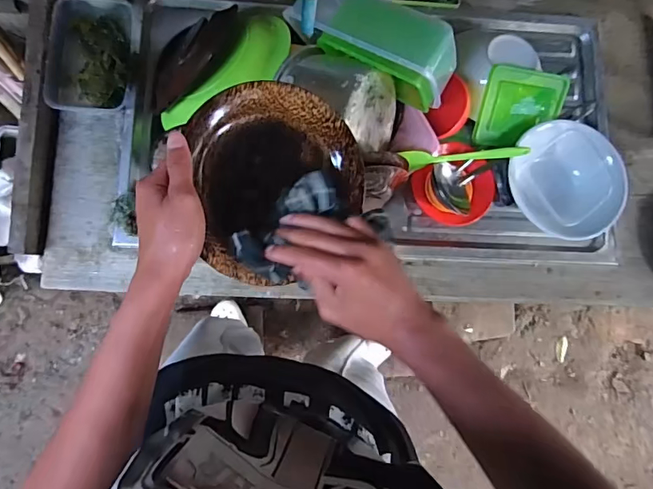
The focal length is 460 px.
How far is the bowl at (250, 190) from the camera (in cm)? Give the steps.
Endpoints: (271, 81), (271, 285)
Actual size ≈ 19.8 cm
Apparent size = 285 − 81 = 204 px
Distance = focal length × actual size / apparent size = 460 × 19.8 / 204 = 44.6 cm
